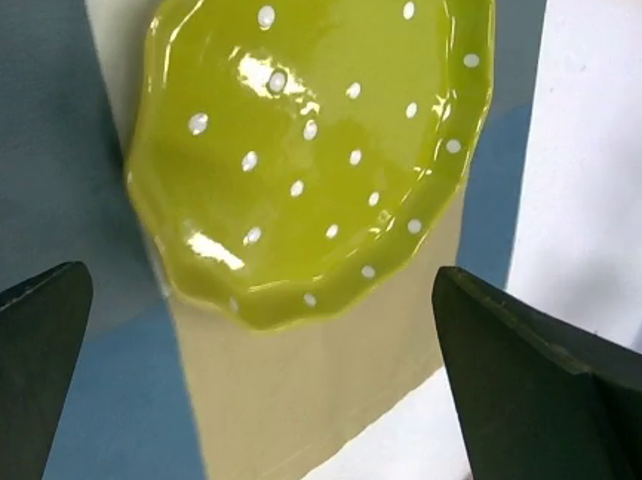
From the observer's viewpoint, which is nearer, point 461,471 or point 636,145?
point 636,145

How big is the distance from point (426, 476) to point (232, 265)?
0.349 meters

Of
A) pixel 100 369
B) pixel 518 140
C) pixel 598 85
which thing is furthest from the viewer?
pixel 598 85

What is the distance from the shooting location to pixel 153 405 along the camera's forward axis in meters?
0.259

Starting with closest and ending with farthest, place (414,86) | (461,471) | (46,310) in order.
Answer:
1. (46,310)
2. (414,86)
3. (461,471)

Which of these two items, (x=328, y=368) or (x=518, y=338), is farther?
(x=328, y=368)

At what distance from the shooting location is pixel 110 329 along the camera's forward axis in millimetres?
224

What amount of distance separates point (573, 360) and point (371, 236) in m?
0.216

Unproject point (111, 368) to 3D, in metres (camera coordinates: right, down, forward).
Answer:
(-0.085, 0.052, 0.233)

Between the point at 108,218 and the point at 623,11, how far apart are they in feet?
1.256

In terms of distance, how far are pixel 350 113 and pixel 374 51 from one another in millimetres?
29

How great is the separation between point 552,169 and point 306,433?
0.255 metres

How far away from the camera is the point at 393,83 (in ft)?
0.875

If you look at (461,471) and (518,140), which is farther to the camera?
(461,471)

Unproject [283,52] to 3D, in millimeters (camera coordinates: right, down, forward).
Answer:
(-14, -72, 219)

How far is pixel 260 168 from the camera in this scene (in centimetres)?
23.6

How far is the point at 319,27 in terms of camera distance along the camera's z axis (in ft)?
0.738

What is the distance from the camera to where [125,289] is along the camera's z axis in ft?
0.725

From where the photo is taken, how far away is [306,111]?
0.785 ft

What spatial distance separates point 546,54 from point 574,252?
22.5 centimetres

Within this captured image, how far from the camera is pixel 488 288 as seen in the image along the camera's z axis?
124 mm

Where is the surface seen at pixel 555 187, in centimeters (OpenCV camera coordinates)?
(17.6, -4.0, 44.6)

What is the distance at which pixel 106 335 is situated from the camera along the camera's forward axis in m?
0.223
